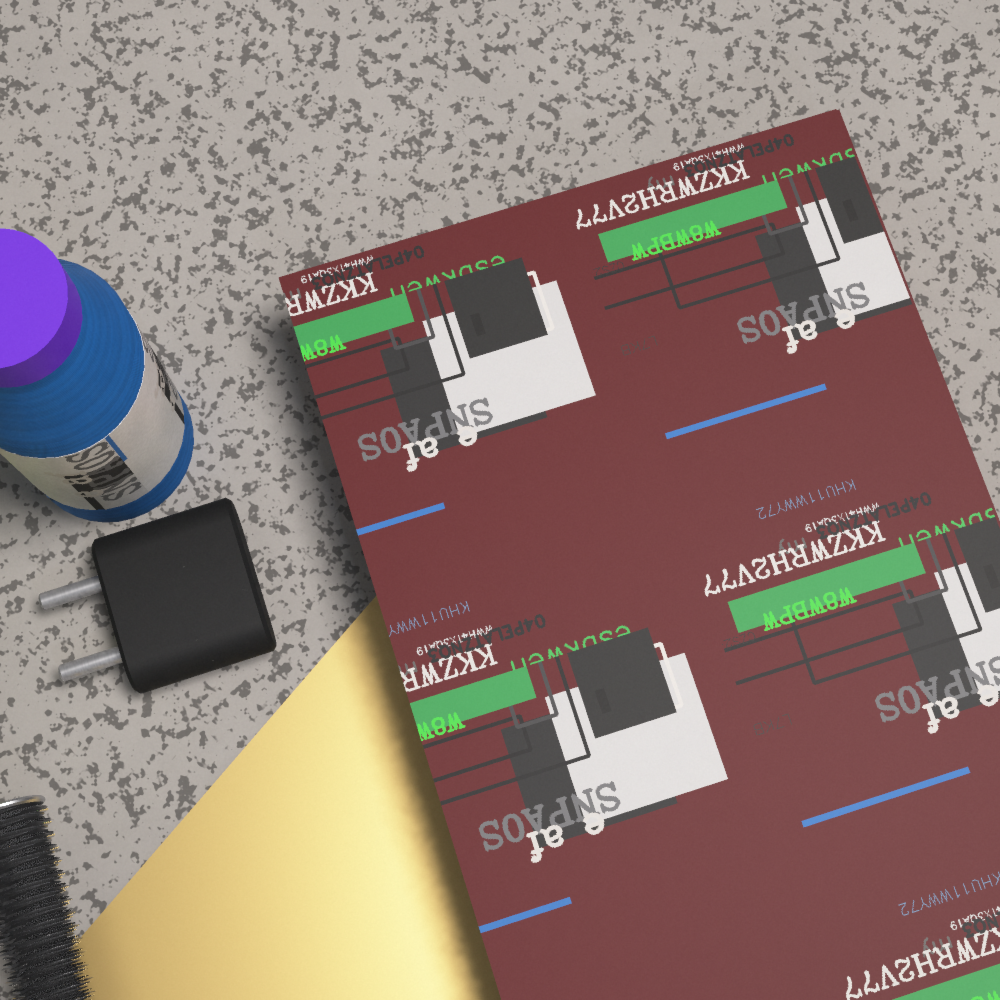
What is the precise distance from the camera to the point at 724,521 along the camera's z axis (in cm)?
44.4

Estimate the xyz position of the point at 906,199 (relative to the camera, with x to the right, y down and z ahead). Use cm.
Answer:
(10.9, -8.1, 49.9)

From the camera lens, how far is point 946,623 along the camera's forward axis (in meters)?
0.439

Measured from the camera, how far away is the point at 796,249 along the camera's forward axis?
0.460 meters

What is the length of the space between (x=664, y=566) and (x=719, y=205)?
93 mm

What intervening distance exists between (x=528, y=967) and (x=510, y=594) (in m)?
0.086

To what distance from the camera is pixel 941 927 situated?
423 mm

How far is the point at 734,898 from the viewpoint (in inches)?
16.71

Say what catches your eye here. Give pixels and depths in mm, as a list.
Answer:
- charger [174,598]: 459 mm

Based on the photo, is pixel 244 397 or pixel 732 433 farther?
pixel 244 397

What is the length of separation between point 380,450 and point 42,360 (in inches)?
3.85

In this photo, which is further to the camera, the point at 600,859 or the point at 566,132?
the point at 566,132

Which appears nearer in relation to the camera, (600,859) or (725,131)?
(600,859)

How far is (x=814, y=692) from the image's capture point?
0.435 m

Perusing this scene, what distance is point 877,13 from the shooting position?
1.677 ft

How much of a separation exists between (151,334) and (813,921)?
22.6 centimetres

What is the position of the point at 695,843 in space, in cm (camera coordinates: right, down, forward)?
(4.5, 7.9, 42.7)

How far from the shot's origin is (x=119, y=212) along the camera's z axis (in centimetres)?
49.9
